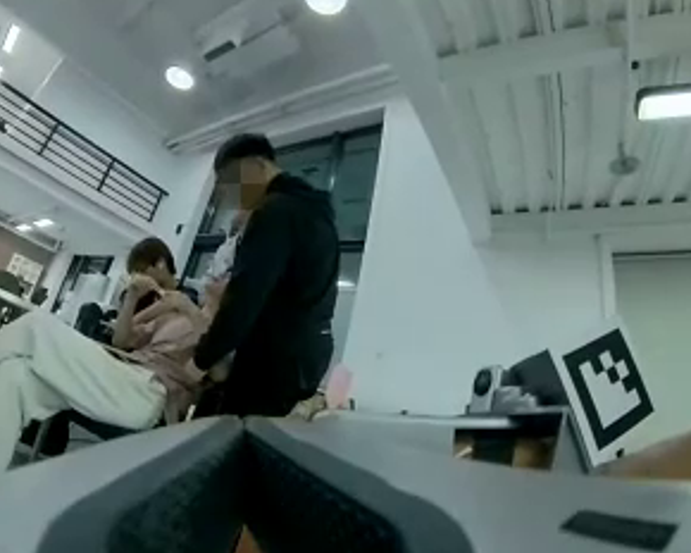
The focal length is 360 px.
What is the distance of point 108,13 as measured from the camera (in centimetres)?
416.6

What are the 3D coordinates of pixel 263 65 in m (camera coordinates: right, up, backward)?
(-1.089, 3.137, -4.688)

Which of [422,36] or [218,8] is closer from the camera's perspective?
[422,36]

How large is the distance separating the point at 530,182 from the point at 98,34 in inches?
273.81

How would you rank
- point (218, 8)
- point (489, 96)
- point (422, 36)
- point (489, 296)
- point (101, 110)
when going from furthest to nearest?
1. point (101, 110)
2. point (218, 8)
3. point (489, 296)
4. point (489, 96)
5. point (422, 36)

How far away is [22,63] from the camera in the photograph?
400.7 centimetres

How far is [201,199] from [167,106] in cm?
233.4

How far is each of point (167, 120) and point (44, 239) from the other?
11.631 ft

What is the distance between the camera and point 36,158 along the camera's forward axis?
393.5 centimetres

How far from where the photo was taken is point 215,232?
5.716 meters

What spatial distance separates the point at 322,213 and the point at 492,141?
192.2 centimetres

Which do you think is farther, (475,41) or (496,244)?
(496,244)

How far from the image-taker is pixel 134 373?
3.032 ft

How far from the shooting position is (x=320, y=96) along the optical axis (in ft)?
16.254

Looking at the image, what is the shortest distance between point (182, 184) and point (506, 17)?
6.056 m

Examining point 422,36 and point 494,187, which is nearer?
point 422,36

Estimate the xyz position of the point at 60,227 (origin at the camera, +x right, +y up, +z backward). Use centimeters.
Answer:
(-526.4, 82.3, -528.5)

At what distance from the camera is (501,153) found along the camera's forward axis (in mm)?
2609

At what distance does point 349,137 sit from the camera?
5.239 meters

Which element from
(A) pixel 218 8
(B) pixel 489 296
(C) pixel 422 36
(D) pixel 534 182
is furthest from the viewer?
(A) pixel 218 8

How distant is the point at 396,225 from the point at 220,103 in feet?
14.443

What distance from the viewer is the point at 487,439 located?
0.183m

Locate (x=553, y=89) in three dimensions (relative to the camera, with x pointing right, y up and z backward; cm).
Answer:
(129.0, 104.2, -193.7)
